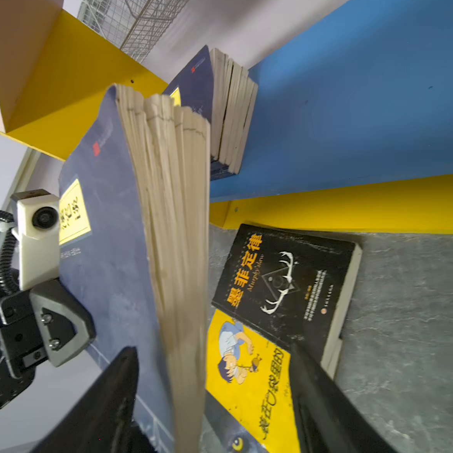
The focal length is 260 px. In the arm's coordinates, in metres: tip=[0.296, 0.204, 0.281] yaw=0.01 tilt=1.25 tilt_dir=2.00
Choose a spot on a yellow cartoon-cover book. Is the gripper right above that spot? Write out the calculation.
Yellow cartoon-cover book: pixel (246, 363)
Where the gripper would land: (438, 379)
Offset right in the image ≈ -0.216 m
Offset up in the image ≈ 0.027 m
Image right, in the arm's axes = (cos(yaw), sin(yaw)) = (cos(0.01), sin(0.01)) = (1.000, 0.010)
Image up, in the arm's axes = (-sin(yaw), cos(yaw)) = (-0.010, 1.000)
Move = offset right * image right + offset up * image up = -0.216 * (1.000, 0.010) + 0.027 * (-0.010, 1.000) = (-0.216, 0.025) m
Goal = tip + move = (0.296, 0.204) + (-0.216, 0.025) = (0.080, 0.229) m
Distance to move = sqrt((-0.216)^2 + 0.025^2) = 0.217 m
Lined up (within 0.02 m)? 0.217 >= 0.02, so no
